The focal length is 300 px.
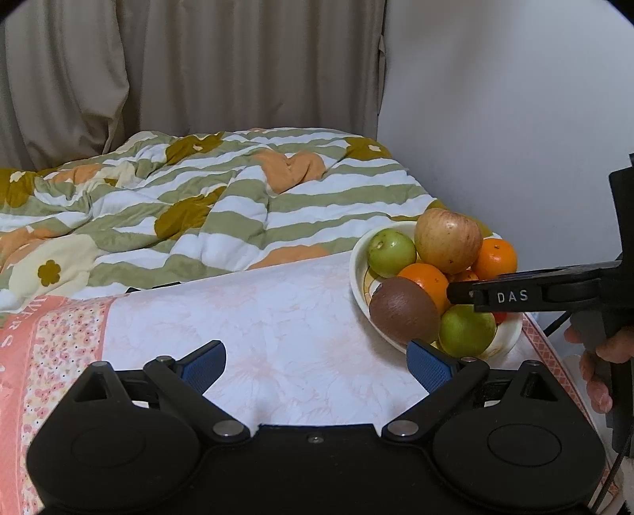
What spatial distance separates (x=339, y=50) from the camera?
1.049m

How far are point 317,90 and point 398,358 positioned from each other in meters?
1.355

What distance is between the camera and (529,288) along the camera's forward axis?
0.467 ft

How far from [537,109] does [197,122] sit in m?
1.306

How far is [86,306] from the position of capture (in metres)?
0.264

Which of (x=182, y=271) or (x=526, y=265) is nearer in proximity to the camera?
(x=182, y=271)

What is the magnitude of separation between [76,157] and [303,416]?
138.3 cm

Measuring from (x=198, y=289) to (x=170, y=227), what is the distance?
0.408m

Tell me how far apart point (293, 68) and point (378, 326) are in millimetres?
1288

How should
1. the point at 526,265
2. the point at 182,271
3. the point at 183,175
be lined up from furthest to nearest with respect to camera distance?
the point at 183,175, the point at 526,265, the point at 182,271

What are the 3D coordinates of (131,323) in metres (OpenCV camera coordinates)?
(-0.189, 0.048, 0.258)

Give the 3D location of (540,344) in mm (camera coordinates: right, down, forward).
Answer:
(259, 79, 264)

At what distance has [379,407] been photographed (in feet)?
0.741

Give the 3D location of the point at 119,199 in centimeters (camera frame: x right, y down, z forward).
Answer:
(-55.1, -21.6, 67.4)

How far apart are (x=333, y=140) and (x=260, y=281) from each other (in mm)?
898

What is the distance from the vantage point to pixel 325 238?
1.994ft

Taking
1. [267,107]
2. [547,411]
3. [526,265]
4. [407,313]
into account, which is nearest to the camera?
[547,411]

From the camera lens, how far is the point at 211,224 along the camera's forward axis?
580mm

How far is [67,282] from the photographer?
50.1cm

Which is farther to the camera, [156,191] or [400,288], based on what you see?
[156,191]

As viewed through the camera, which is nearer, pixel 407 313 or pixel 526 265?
pixel 407 313

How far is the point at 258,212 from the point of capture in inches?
26.71

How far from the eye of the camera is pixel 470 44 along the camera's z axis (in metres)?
0.613
